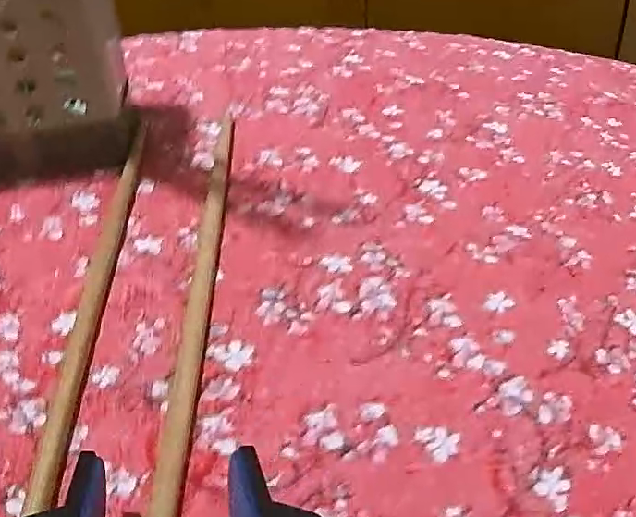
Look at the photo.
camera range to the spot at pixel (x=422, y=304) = 19.1cm.
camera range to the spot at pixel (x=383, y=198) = 23.4cm.
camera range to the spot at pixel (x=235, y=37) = 35.6cm.
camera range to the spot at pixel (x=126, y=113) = 24.5cm.
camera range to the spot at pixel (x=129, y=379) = 16.1cm.
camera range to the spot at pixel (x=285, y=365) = 16.9cm.
